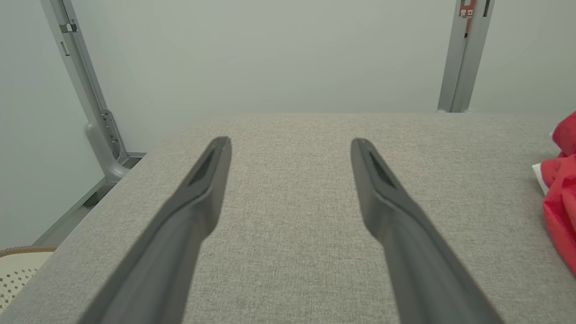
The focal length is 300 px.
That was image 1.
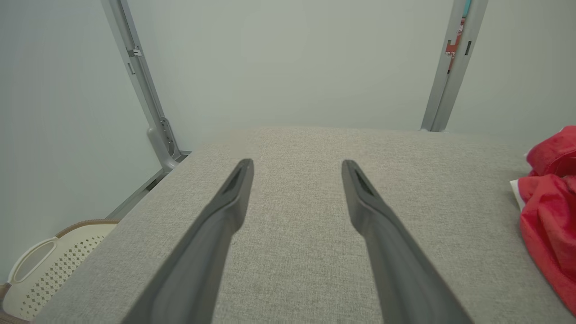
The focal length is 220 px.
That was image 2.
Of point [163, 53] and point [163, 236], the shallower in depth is point [163, 236].
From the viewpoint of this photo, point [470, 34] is 551 mm away.
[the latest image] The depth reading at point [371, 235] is 76 mm.
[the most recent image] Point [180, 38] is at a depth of 701 mm.
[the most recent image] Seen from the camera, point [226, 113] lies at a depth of 813 mm.
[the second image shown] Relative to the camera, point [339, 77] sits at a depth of 670 mm.
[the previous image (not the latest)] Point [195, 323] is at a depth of 222 mm.
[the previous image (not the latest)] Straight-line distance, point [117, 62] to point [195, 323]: 806 mm.
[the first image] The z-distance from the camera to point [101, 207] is 344 mm.
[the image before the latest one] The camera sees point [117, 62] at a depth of 793 mm.
